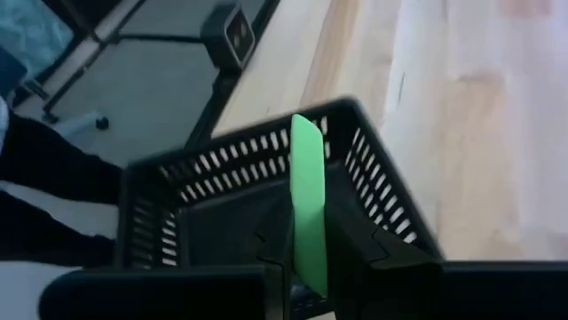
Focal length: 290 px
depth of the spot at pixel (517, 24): 11 inches
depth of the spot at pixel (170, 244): 8 inches
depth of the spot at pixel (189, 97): 59 inches
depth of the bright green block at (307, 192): 4 inches
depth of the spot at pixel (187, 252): 8 inches
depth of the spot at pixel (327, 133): 8 inches
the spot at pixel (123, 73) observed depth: 68 inches
